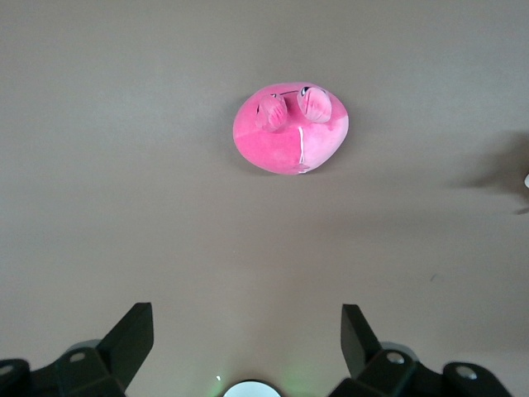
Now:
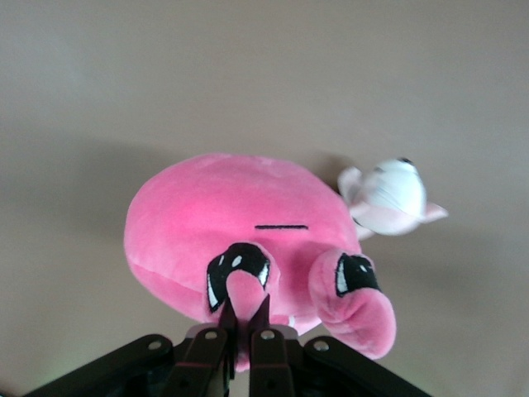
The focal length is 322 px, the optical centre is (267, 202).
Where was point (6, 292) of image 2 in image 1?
[257, 300]
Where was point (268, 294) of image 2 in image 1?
moved
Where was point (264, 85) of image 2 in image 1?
[443, 86]
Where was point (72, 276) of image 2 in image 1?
[303, 281]
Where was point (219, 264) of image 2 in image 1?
moved
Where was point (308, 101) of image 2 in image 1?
[487, 88]
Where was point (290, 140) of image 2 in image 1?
[474, 128]
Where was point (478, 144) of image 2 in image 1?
out of view
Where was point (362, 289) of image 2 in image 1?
moved
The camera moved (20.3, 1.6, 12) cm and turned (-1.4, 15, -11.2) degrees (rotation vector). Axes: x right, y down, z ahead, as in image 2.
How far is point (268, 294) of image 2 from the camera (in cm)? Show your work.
Match in image 1: it moved, so can't triangulate
Depth ≈ 15.4 cm
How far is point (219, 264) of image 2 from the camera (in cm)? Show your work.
Match in image 1: it moved, so can't triangulate
Depth ≈ 16.1 cm
